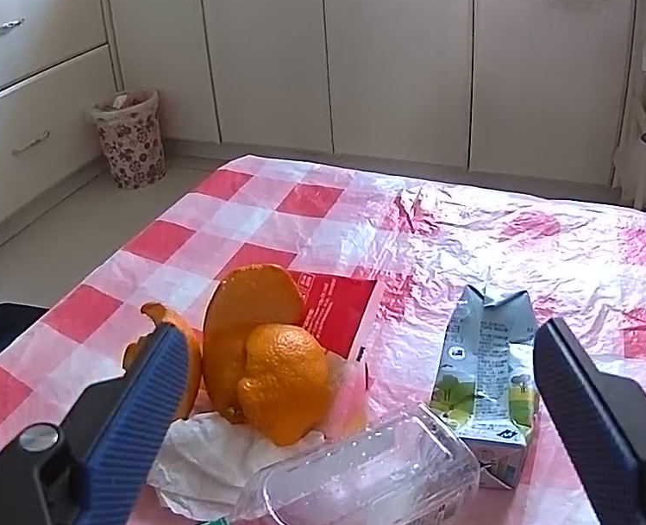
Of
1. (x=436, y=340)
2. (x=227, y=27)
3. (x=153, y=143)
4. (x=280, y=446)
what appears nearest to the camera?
(x=280, y=446)

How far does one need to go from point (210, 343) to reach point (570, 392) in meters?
0.26

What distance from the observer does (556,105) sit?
1091 millimetres

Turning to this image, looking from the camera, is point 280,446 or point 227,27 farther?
point 227,27

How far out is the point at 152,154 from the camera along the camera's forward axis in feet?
4.95

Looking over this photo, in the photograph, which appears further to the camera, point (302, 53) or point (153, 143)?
point (153, 143)

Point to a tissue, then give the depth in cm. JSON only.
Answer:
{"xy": [211, 457], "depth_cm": 27.8}

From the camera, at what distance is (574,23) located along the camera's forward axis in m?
0.96

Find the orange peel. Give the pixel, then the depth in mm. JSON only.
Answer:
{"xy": [267, 356], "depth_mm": 293}

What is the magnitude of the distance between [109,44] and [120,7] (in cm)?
13.2

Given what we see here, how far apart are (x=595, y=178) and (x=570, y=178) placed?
0.208ft

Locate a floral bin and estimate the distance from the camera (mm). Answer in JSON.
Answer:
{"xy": [128, 137], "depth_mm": 1438}

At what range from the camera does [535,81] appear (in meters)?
1.08

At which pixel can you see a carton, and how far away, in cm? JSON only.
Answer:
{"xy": [487, 378], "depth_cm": 29.3}

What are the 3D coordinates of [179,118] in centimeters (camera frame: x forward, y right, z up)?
(155.7, -44.7, 43.3)

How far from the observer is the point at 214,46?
1.37 metres

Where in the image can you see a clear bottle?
(326,503)

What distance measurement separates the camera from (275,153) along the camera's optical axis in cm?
150.7

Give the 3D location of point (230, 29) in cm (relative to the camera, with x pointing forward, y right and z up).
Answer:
(131.8, -25.7, 61.7)

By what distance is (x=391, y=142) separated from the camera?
4.378 ft

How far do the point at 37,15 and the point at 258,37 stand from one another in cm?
64.3

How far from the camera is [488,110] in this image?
1171mm
